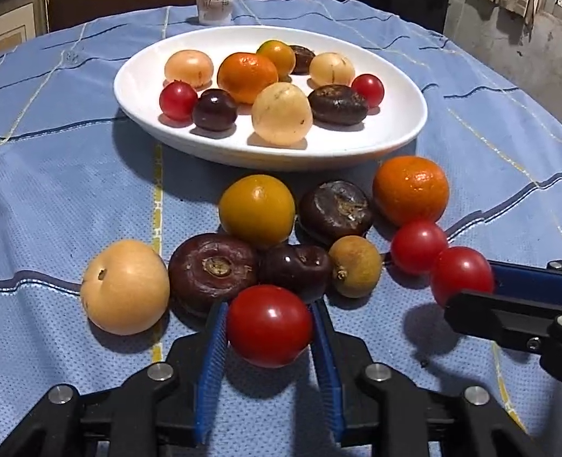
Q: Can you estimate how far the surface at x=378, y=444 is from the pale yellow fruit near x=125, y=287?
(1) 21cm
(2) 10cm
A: (2) 10cm
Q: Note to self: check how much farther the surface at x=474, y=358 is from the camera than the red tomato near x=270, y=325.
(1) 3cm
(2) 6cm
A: (1) 3cm
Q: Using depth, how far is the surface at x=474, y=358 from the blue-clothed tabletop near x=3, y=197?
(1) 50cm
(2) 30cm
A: (2) 30cm
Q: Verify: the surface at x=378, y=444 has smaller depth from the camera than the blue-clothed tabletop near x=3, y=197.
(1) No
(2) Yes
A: (2) Yes
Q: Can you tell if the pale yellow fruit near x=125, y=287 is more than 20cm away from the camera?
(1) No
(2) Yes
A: (1) No
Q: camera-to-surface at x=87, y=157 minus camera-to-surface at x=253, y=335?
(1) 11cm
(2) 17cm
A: (1) 11cm
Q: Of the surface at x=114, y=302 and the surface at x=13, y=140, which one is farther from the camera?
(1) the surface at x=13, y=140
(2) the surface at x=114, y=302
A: (1) the surface at x=13, y=140
